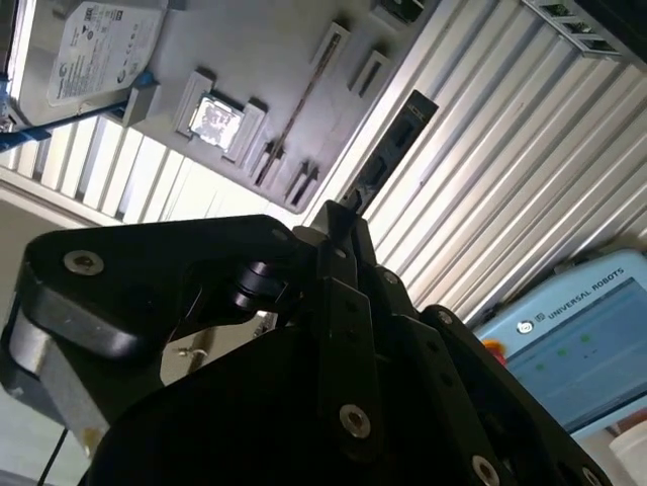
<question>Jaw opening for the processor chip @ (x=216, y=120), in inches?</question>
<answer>1.4 inches wide.</answer>
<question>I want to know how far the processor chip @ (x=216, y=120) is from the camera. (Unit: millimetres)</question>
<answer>It's roughly 327 millimetres from the lens.</answer>
